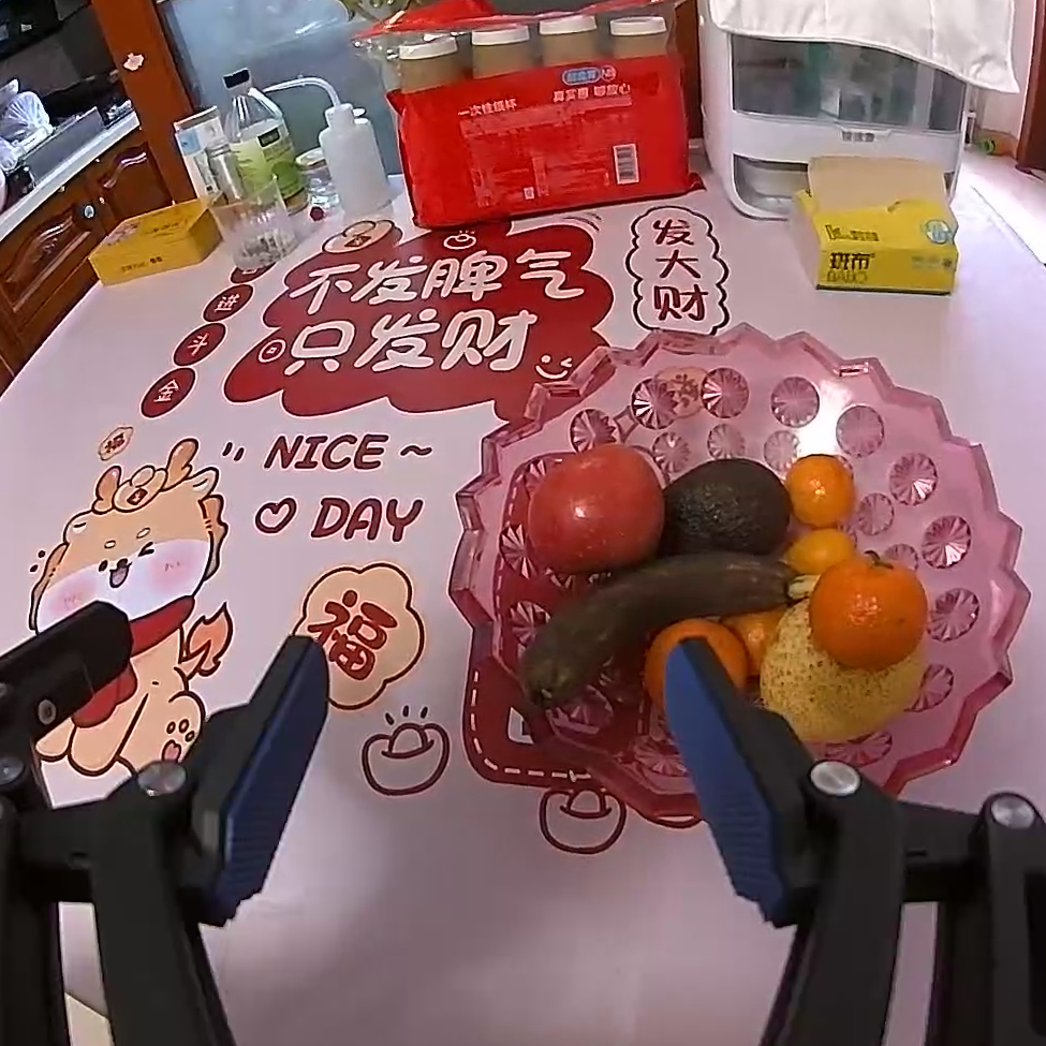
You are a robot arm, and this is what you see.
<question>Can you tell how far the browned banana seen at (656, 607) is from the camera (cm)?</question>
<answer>27 cm</answer>
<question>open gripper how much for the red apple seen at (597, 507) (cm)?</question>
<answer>6 cm</answer>
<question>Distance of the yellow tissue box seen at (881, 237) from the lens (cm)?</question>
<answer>44 cm</answer>
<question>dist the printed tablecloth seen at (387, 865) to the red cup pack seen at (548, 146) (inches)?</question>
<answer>23 in</answer>
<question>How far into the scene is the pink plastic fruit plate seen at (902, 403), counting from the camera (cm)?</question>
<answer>31 cm</answer>
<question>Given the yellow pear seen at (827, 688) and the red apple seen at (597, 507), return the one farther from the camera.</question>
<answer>the red apple</answer>
